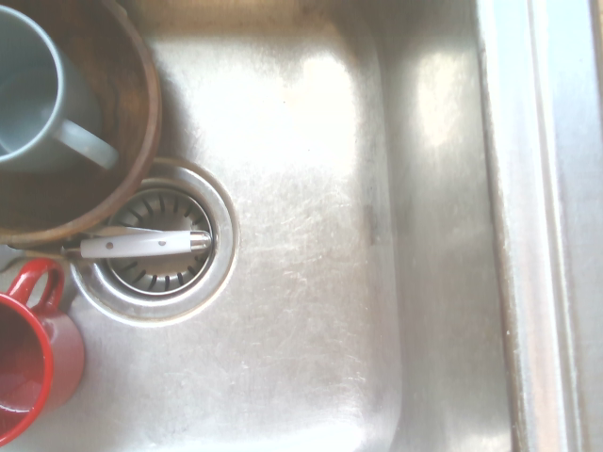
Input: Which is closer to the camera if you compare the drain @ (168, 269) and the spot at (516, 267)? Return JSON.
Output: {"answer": "spot at (516, 267)"}
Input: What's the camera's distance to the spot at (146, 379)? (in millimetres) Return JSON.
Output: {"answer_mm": 389}
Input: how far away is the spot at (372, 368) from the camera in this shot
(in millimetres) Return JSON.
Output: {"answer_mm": 386}
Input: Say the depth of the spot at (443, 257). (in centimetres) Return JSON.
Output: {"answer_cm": 28.3}
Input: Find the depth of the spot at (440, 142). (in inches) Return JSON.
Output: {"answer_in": 10.9}
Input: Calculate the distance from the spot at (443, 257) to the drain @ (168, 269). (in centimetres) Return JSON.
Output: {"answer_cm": 20.6}
